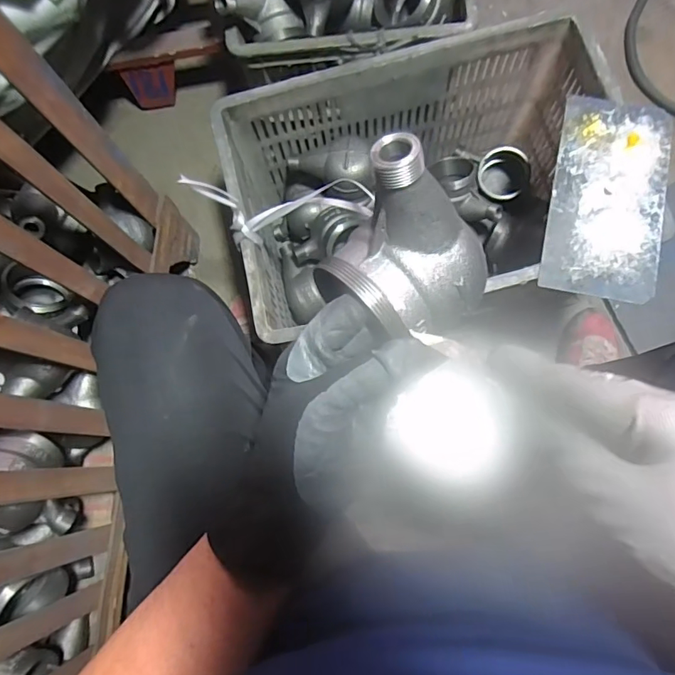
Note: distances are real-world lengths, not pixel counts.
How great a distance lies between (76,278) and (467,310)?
414 mm

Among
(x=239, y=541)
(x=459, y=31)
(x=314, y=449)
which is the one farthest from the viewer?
(x=459, y=31)

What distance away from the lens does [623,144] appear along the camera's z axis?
0.55 m

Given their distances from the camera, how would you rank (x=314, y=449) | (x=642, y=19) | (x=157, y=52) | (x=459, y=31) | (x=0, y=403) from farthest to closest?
1. (x=642, y=19)
2. (x=157, y=52)
3. (x=459, y=31)
4. (x=0, y=403)
5. (x=314, y=449)

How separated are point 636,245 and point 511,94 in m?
0.31

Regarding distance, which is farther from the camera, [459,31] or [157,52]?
[157,52]

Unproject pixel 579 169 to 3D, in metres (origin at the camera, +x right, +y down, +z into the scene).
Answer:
(0.267, -0.185, 0.549)

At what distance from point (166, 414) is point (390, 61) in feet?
1.62

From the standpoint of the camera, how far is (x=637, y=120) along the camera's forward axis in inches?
21.89

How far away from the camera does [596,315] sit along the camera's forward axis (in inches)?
28.98

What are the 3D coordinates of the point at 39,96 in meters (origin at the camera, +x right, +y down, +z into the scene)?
(-0.261, -0.211, 0.438)

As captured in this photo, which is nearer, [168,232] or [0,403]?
[0,403]

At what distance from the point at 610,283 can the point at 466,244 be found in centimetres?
33.3

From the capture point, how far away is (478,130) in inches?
30.24

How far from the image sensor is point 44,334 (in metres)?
0.47

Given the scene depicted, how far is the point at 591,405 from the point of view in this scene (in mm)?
223

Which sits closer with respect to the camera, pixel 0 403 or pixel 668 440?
pixel 668 440

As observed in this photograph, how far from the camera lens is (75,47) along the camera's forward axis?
2.166ft

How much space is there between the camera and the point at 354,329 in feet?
0.89

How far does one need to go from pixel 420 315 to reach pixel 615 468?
0.12 m

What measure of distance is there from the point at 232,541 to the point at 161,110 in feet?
2.80

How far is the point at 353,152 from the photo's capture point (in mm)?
671

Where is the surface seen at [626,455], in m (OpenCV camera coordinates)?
(0.124, 0.050, 0.213)
